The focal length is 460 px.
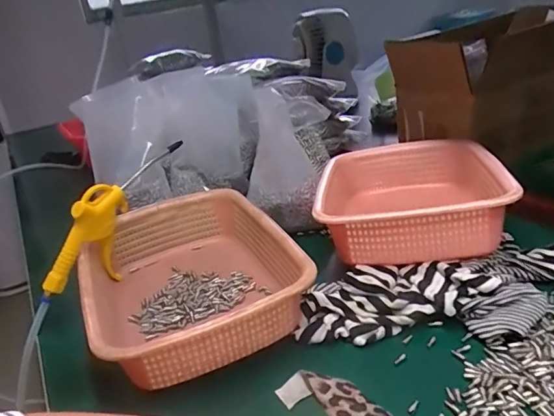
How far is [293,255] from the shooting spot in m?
0.463

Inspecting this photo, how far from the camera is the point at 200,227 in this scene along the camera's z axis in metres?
0.655

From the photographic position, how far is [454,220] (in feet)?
1.523

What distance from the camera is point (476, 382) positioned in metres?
0.385

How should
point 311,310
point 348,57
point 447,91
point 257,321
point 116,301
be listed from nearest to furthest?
1. point 257,321
2. point 311,310
3. point 116,301
4. point 447,91
5. point 348,57

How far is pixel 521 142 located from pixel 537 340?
1.584ft

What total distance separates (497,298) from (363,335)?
0.433ft

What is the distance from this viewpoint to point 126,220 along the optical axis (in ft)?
2.090

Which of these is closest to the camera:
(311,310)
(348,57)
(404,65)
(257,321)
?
(257,321)

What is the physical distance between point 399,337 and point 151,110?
1.639 feet

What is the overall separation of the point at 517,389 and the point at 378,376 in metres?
0.111

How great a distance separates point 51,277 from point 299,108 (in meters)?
0.513

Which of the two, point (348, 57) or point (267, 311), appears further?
point (348, 57)

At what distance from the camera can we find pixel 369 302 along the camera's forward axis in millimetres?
476

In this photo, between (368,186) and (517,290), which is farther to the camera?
(368,186)

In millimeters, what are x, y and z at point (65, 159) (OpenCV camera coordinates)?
(-578, -132, 1262)

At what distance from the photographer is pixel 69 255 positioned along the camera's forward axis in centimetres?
53.8

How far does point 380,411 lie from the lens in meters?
0.368

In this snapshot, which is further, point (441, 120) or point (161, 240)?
point (441, 120)

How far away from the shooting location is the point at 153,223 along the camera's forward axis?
0.644m

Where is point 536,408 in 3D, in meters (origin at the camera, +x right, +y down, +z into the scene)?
(0.199, 0.154, 0.355)

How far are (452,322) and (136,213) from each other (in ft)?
1.403

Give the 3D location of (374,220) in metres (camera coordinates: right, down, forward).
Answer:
(0.100, 0.012, 0.476)
